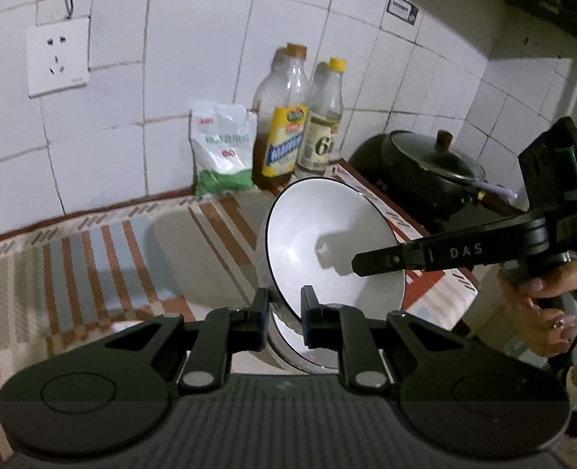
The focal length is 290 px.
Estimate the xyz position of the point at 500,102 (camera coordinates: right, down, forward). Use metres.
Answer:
(0.852, -0.516, 0.853)

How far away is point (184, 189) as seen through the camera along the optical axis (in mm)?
487

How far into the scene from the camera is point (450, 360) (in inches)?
2.44

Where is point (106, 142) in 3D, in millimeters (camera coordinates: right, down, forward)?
(-261, -131, 348)

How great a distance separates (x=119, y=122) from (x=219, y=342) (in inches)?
15.37

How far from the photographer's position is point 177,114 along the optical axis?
15.47 inches

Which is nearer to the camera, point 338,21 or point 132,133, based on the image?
point 132,133

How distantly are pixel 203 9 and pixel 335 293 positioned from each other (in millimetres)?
384

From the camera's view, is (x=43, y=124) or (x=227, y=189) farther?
(x=227, y=189)

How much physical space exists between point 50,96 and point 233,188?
1.080 ft

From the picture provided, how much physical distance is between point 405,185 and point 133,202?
536 millimetres

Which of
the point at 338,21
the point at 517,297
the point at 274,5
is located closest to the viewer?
the point at 517,297

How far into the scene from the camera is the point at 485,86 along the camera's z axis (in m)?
0.881

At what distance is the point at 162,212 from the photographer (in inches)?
16.77

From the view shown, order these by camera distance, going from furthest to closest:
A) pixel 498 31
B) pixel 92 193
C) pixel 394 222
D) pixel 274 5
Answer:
pixel 498 31 → pixel 394 222 → pixel 92 193 → pixel 274 5

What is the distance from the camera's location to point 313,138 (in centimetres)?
51.9

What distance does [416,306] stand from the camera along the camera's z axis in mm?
404

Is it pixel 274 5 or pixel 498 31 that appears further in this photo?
pixel 498 31

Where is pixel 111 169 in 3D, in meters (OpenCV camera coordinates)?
(-0.269, -0.097, 0.380)

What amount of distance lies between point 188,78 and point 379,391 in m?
0.431

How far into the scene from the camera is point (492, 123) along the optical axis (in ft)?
3.010

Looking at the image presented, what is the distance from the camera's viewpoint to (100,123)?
323 mm

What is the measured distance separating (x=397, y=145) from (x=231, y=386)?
0.643 m
